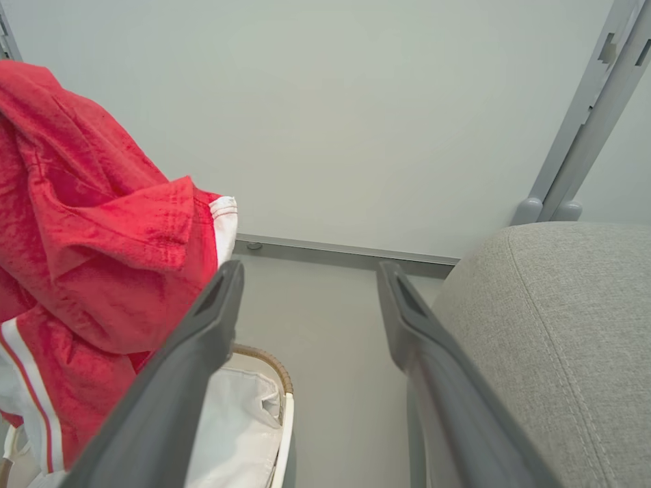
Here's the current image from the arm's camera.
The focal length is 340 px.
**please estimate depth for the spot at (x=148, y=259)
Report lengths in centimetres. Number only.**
15.8

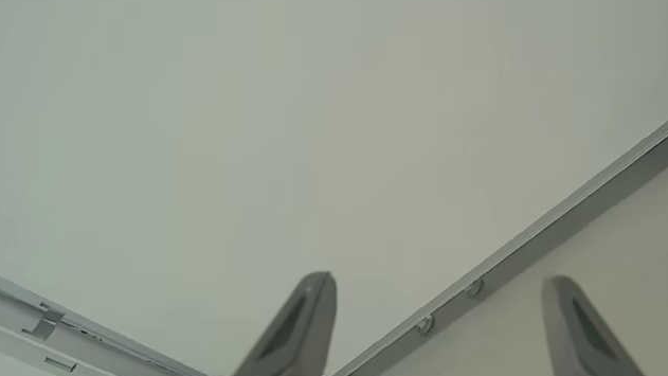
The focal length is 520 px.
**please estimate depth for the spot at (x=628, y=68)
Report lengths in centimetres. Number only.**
58.7

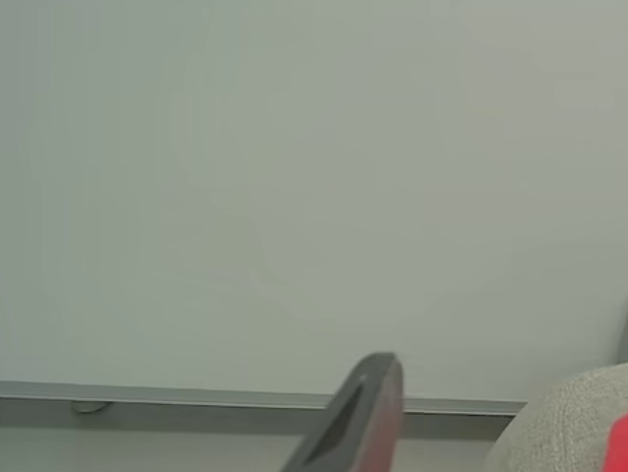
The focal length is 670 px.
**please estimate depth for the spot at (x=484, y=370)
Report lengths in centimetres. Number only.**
65.4

